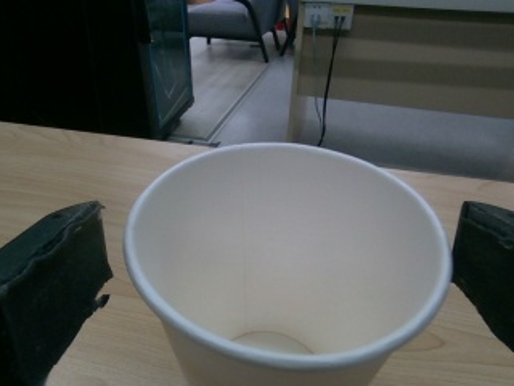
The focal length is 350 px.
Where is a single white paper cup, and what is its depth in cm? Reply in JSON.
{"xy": [286, 272], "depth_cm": 15.6}
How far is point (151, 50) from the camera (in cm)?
146.2
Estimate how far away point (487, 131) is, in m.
2.03
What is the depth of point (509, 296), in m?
0.07
